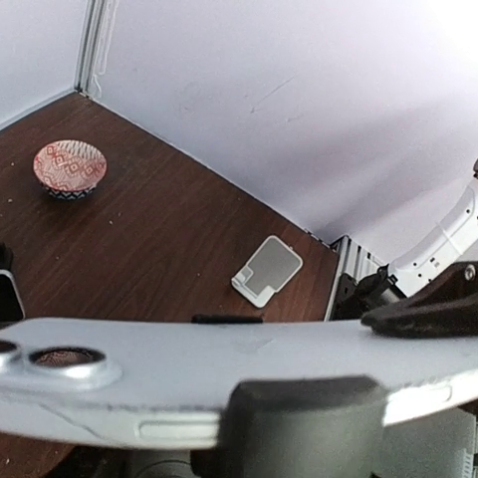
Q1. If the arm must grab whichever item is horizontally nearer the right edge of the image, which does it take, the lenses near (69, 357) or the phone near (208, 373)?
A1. the phone

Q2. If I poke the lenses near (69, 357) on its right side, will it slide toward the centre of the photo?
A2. no

